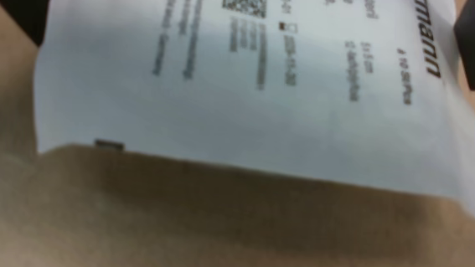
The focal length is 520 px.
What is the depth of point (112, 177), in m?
0.10
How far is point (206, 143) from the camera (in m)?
0.08
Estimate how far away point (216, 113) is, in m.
0.08
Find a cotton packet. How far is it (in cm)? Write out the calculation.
Pixel: (268, 43)
Endpoints: (50, 7), (455, 72)
Apparent size = √((455 - 50)² + (72 - 7)²) = 410 px
True size ≈ 7.4 cm
Depth = focal length × true size / apparent size = 520 × 7.4 / 410 = 9.4 cm
